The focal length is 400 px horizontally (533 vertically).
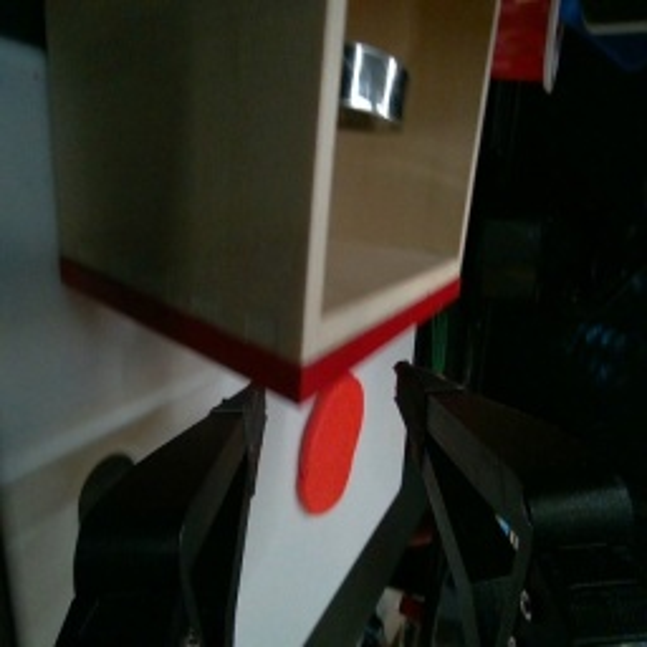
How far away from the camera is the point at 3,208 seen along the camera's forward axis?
11.3cm
